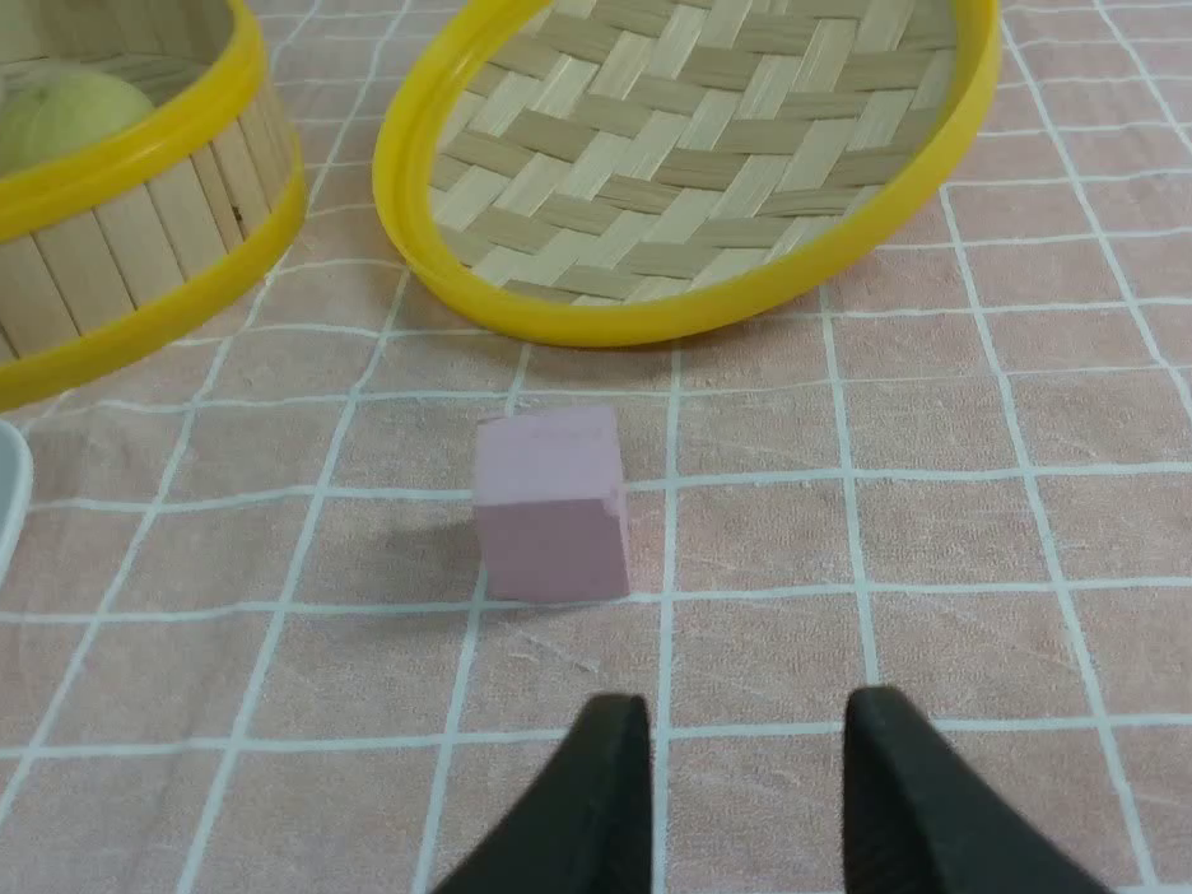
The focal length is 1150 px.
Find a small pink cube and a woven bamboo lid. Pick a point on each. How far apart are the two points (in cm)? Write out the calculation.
Small pink cube: pixel (549, 479), depth ~ 26.9 cm
Woven bamboo lid: pixel (674, 131), depth ~ 42.5 cm
Difference in the image plane ~ 13.1 cm
Depth difference = 42.5 - 26.9 = 15.6 cm
Total distance = sqrt(difference in the image plane**2 + depth difference**2) = sqrt(13.1**2 + 15.6**2) = 20.4 cm
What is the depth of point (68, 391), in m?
0.365
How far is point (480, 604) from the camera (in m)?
0.287
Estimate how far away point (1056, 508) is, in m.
0.298
